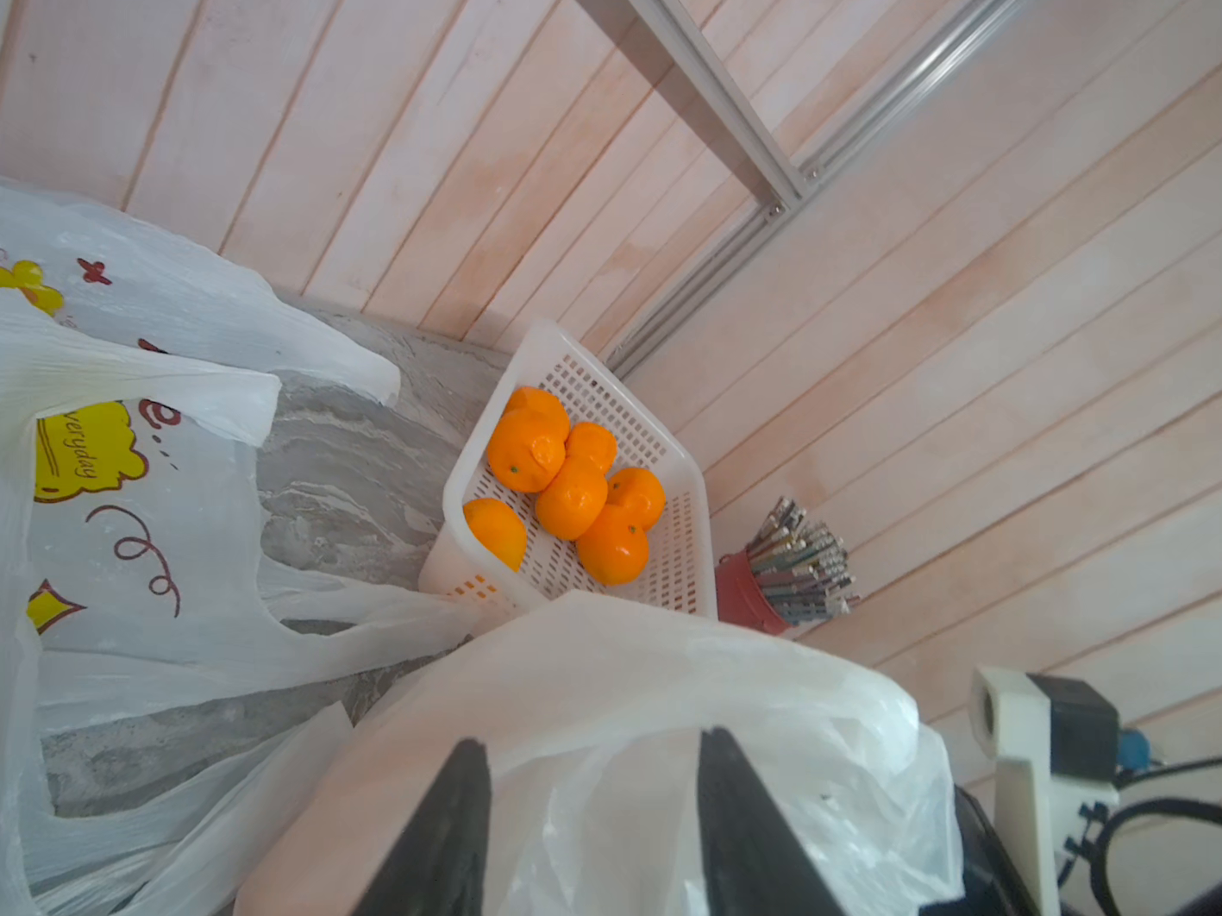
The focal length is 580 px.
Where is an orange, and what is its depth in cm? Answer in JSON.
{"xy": [615, 540], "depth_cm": 55.4}
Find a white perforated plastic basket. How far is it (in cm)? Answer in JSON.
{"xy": [552, 364], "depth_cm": 62.6}
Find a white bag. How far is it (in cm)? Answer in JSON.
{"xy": [34, 238], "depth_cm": 34.0}
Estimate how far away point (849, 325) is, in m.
0.726
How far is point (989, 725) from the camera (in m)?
0.264
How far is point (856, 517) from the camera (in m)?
0.704
